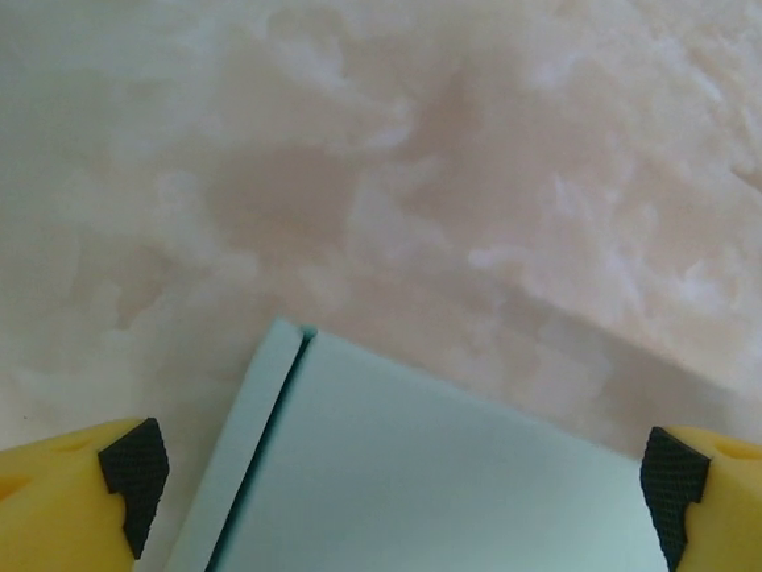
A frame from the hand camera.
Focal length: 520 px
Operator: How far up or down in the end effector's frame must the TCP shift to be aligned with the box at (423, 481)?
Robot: 1.6 in down
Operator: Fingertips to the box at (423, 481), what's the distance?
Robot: 1.9 in
